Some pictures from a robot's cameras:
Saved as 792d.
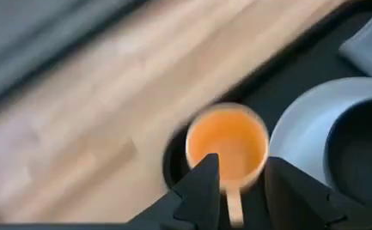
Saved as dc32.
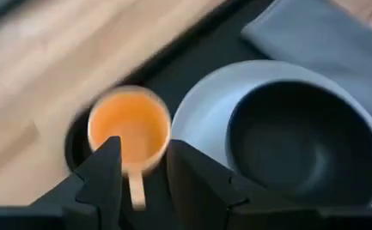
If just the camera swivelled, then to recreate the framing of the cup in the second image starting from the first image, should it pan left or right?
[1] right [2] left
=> [1]
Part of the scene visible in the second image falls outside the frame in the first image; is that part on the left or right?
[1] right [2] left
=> [1]
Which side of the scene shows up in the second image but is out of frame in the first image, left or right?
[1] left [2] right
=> [2]
